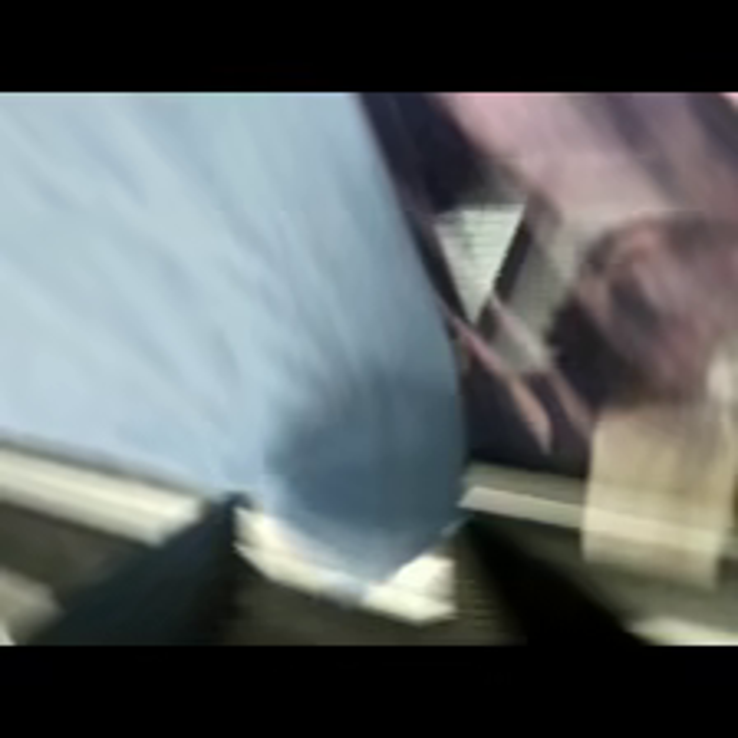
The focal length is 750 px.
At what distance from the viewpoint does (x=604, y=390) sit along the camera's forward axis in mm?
137

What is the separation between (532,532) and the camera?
0.185m

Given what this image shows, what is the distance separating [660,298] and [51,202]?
0.393 ft

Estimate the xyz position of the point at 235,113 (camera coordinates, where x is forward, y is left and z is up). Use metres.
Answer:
(0.119, 0.013, 0.047)

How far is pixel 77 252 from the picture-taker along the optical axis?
0.557ft

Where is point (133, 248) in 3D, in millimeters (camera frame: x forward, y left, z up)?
(159, 39, 34)

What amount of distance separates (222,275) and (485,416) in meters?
0.061

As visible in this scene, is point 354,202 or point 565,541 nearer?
point 354,202

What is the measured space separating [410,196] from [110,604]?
0.083 m

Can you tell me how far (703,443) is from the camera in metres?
0.138

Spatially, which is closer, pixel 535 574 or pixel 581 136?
pixel 581 136

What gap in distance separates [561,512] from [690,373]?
0.057 meters

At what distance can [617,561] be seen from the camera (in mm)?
180

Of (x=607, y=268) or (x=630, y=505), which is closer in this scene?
(x=607, y=268)

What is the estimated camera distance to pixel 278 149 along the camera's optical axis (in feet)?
0.398

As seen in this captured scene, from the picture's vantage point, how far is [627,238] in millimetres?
109

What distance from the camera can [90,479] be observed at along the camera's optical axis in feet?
0.974

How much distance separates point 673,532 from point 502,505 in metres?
0.038

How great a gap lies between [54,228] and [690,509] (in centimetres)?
14.7

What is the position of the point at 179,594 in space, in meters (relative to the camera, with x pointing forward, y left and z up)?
(0.132, 0.025, -0.032)

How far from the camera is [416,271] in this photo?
12.9cm
